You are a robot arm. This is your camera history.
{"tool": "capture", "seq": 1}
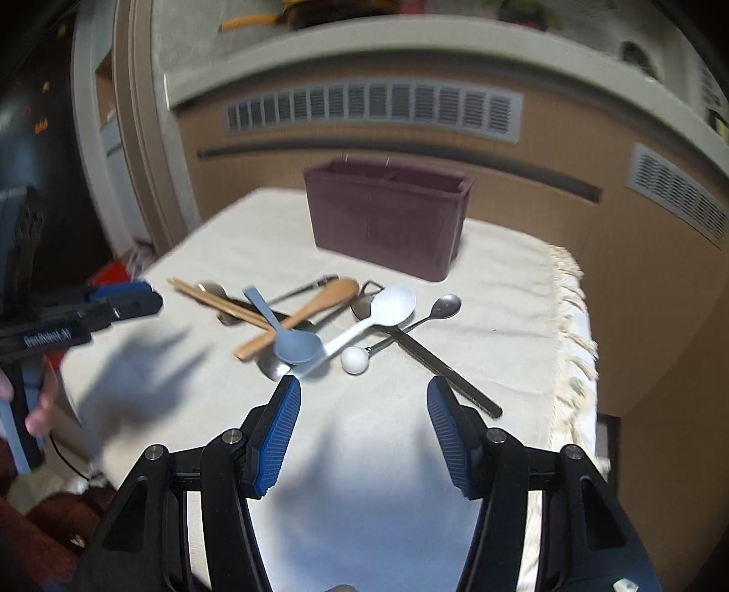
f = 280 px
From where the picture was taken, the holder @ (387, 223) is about 0.28 m away.
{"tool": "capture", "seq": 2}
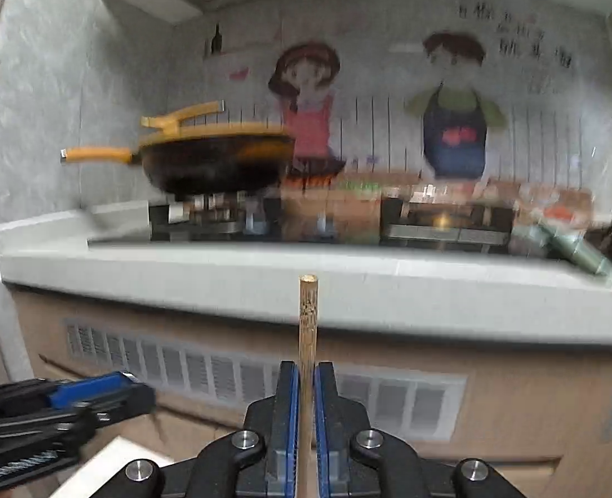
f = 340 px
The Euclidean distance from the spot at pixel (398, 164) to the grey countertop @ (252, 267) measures 0.62 m.
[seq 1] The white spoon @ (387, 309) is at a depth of 0.25 m.
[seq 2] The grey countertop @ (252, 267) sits 0.30 m from the camera.
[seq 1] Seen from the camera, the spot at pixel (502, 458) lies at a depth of 0.06 m.
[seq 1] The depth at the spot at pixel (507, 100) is 0.27 m.
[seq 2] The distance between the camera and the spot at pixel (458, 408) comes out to 0.29 m.
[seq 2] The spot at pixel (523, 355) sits 0.26 m from the camera.
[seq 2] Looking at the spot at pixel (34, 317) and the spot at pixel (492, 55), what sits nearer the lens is the spot at pixel (34, 317).
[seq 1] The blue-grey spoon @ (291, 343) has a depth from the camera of 0.22 m.
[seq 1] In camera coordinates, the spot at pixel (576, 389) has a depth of 0.18 m.
